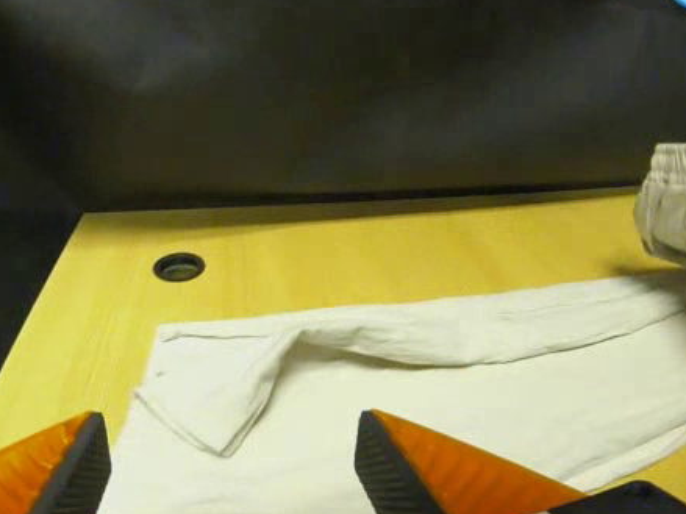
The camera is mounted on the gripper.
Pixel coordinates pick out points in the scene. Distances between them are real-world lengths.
Measure how far point (x=110, y=485) and point (x=561, y=494) are from each other.
About 26.4cm

Measure how far the counter near (x=422, y=235) and point (x=263, y=291) are from each other.
About 21.5cm

Measure how far point (x=538, y=146) and point (x=289, y=303) are from each other.
About 41.3cm

Measure how far point (x=352, y=125) and point (x=535, y=327) are from each other.
About 30.5cm

Is point (x=289, y=303) less than 70cm away from where the picture was taken? (yes/no)
Yes

Which is farther from the spot the photo was taken from, point (x=110, y=485) or the counter near (x=422, y=235)?
The counter near (x=422, y=235)

How far back from the lens is point (x=263, y=291)?
About 47.1cm

